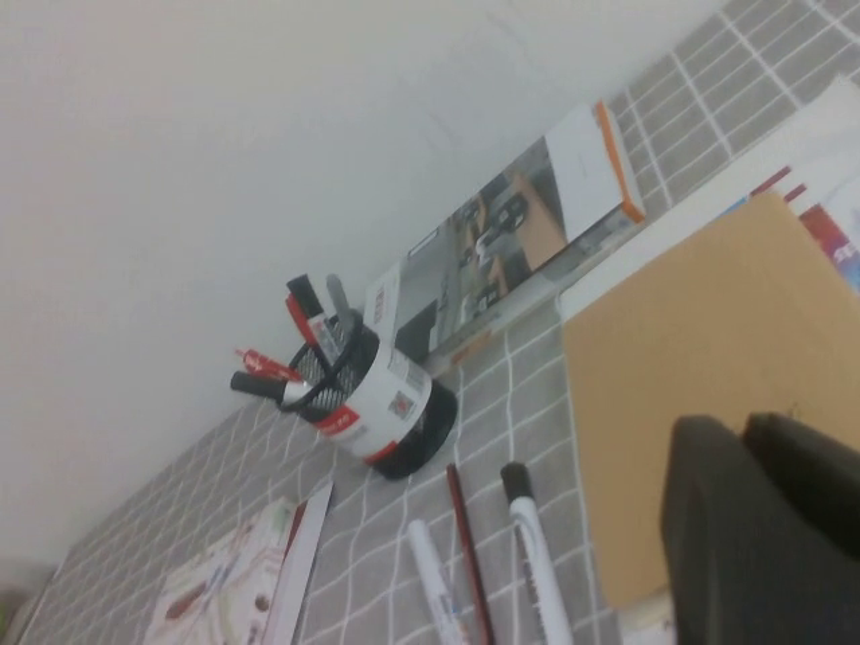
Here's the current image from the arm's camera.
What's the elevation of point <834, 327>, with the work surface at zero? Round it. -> 2 cm
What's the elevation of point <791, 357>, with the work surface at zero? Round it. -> 2 cm
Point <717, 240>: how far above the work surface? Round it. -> 2 cm
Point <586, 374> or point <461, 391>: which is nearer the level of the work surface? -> point <461, 391>
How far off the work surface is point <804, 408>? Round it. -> 2 cm
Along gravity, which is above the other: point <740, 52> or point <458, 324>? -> point <458, 324>
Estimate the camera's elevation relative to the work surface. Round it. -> 27 cm
